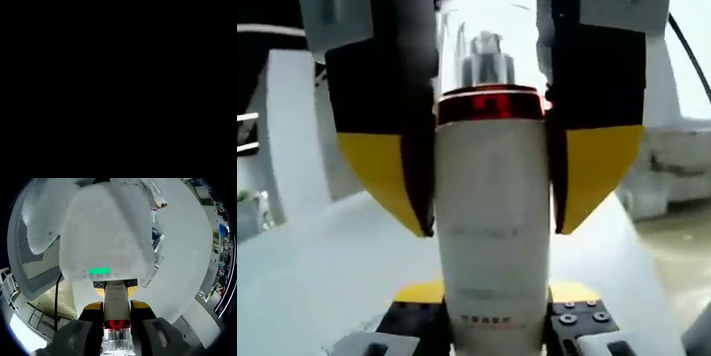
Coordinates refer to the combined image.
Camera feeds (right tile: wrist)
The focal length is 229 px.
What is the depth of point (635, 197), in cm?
165.1
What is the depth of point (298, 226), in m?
0.591
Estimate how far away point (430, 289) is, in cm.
9.1
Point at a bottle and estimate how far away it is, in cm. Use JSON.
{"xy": [492, 242], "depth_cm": 6.2}
